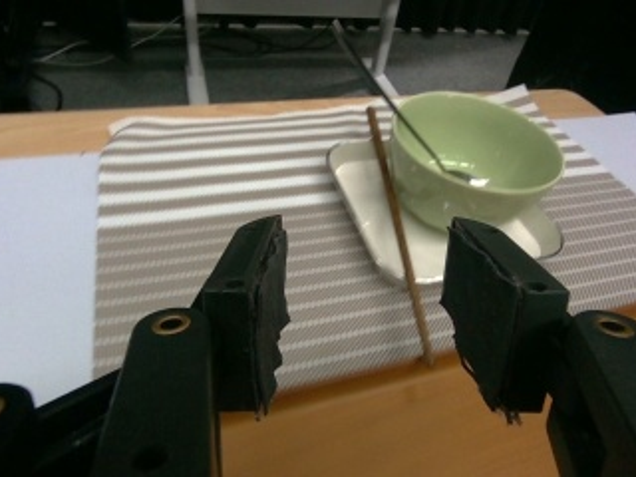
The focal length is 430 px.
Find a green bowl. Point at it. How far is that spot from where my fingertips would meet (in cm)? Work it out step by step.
Where the fingertips would meet: pixel (362, 267), depth ≈ 11.4 cm
Green bowl: pixel (485, 140), depth ≈ 34.6 cm
Ahead = object depth − fingertip depth = 34.6 − 11.4 = 23.2 cm
Right of the fingertips ≈ 11.9 cm
Down from the fingertips ≈ -8.7 cm
Distance = √(ahead² + right² + down²) = √(23.2² + 11.9² + (-8.7)²) = 27.5 cm
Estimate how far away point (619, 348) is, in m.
0.06
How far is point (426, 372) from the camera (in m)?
0.24
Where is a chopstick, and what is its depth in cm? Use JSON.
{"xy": [370, 110], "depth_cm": 38.7}
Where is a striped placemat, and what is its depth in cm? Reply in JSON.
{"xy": [197, 173], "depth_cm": 33.9}
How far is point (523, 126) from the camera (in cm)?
32.7
